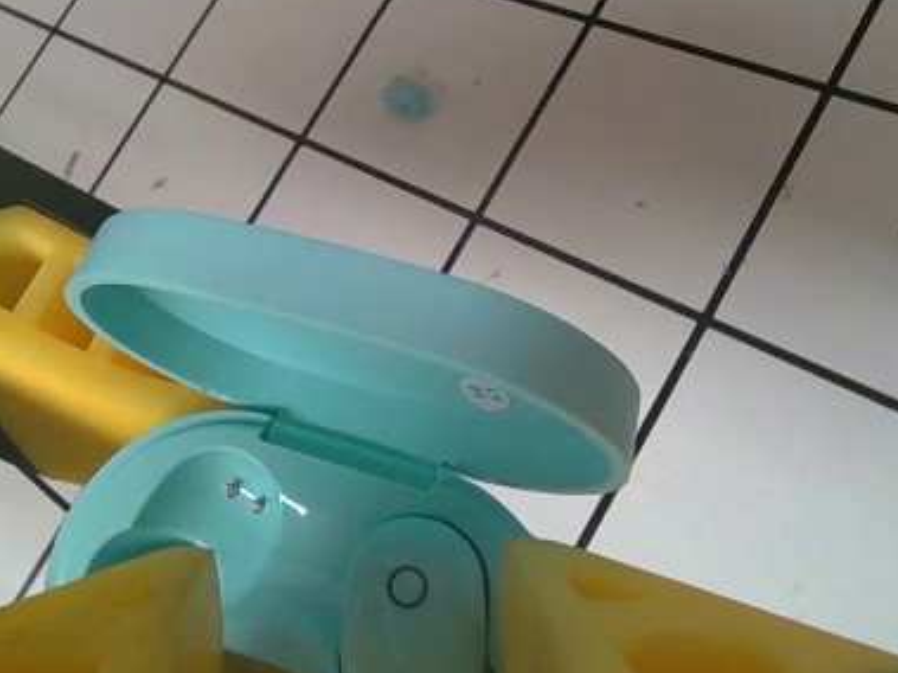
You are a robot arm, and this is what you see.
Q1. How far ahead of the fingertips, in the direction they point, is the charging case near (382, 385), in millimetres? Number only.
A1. 17

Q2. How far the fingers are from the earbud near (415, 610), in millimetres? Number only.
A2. 7

